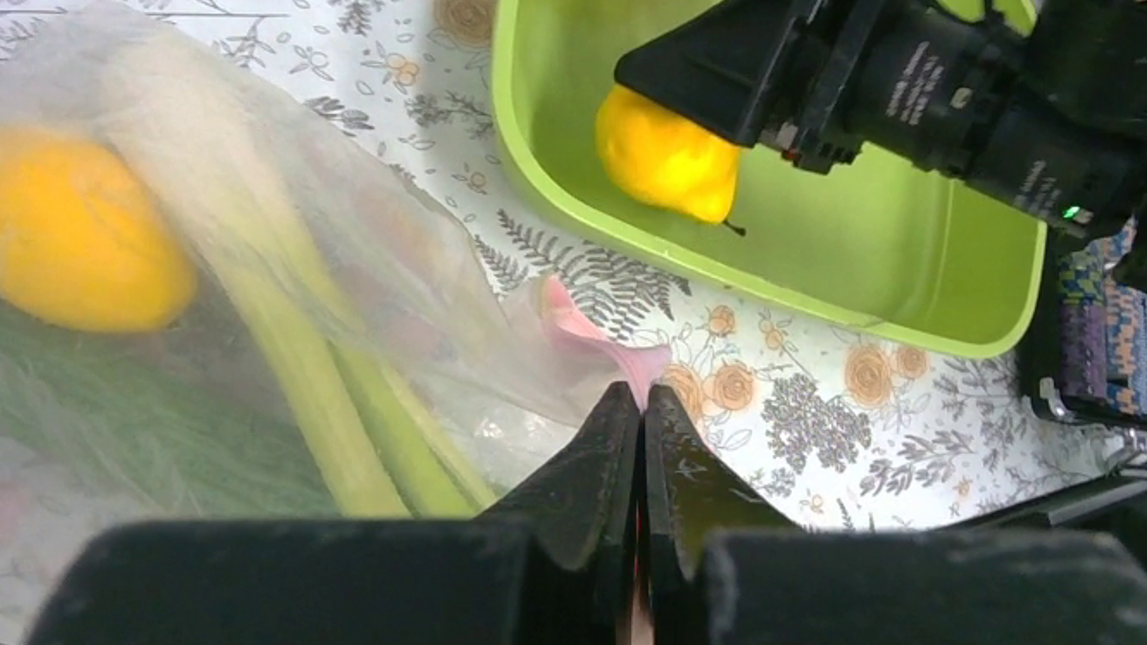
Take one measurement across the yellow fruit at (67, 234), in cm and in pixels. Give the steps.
Physical size ≈ 6.4 cm
Edges: (33, 314), (106, 148)
Size in the image = √((106 - 33)² + (314 - 148)²) = 181 px
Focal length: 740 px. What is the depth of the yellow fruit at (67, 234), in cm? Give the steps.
Distance = focal length · physical size / size in the image = 740 · 6.4 / 181 = 26.2 cm
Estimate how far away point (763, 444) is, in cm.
44.2
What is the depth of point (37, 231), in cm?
25.1
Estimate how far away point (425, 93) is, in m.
0.381
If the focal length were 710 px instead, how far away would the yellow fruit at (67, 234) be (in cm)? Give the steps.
Distance = focal length · physical size / size in the image = 710 · 6.4 / 181 = 25.1 cm
